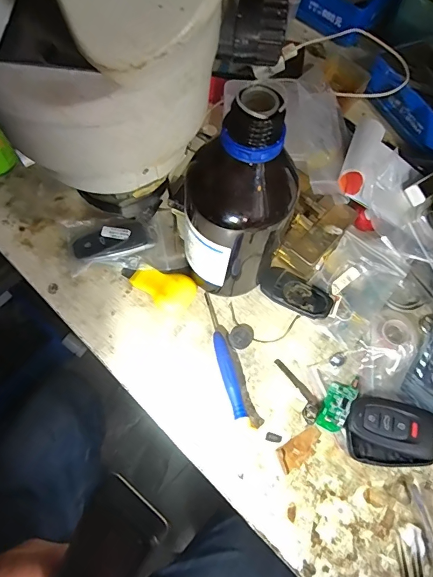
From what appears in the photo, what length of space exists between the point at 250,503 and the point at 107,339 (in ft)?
0.564

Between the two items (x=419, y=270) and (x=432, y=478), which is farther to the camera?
(x=419, y=270)

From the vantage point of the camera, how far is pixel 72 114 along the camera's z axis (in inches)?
5.87

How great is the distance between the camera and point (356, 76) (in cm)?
47.7

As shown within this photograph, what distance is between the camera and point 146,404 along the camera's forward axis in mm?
328

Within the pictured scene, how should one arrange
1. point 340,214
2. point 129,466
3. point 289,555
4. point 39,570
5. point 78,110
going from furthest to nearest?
point 129,466, point 340,214, point 289,555, point 39,570, point 78,110

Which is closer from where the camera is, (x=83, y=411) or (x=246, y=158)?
(x=246, y=158)

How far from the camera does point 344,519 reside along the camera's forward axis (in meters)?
0.305

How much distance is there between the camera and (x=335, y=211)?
1.259 ft

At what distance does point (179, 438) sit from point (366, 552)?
0.159 metres

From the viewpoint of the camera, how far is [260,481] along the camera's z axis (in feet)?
1.021

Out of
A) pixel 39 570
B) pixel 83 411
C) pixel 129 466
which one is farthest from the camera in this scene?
pixel 129 466

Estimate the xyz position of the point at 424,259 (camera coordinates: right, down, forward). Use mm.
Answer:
(198, -28, 386)

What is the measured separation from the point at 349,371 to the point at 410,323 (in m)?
0.076

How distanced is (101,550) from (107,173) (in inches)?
7.35

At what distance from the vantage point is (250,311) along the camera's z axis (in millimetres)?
367

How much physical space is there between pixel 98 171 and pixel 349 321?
257 mm

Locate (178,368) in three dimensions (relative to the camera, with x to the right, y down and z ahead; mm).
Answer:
(-32, 68, 343)

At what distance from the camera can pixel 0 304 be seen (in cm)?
101.3

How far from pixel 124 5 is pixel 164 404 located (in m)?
0.284

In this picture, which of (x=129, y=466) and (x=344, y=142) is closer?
(x=344, y=142)

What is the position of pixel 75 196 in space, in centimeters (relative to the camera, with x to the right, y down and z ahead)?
(-13.8, -9.0, 39.6)

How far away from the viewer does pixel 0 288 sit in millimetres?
829
